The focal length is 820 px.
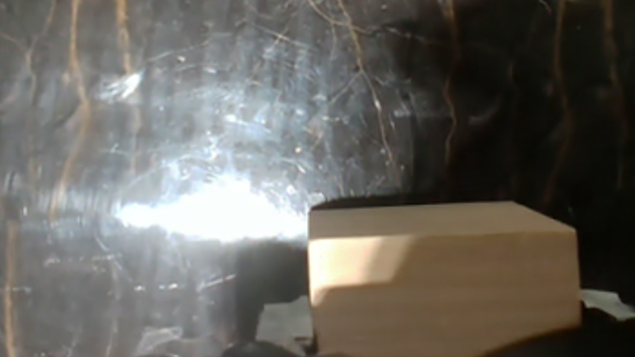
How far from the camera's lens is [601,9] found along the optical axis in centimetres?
24.7

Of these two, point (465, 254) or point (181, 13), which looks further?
point (181, 13)

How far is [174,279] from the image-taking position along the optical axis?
251 millimetres

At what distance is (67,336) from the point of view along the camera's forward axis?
25.2 centimetres

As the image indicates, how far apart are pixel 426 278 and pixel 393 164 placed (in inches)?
2.48

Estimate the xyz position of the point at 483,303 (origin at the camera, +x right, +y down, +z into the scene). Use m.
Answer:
(0.039, 0.029, 0.194)

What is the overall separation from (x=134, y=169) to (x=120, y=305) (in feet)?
0.137

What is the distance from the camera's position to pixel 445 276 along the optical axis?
193mm

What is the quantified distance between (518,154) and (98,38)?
0.132m

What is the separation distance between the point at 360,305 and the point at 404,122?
74 millimetres

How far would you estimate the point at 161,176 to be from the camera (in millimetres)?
249

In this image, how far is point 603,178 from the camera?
0.250m

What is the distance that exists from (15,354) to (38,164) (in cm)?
5.8

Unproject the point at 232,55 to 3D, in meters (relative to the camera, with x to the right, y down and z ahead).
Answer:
(-0.026, -0.038, 0.247)

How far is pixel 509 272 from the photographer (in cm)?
19.3

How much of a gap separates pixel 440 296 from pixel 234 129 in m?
0.088

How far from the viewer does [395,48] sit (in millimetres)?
247

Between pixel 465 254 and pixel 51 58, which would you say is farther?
pixel 51 58

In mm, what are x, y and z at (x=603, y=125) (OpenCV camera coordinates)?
(86, -16, 249)

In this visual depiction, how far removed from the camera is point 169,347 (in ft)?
0.827

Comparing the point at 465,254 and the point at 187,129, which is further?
the point at 187,129
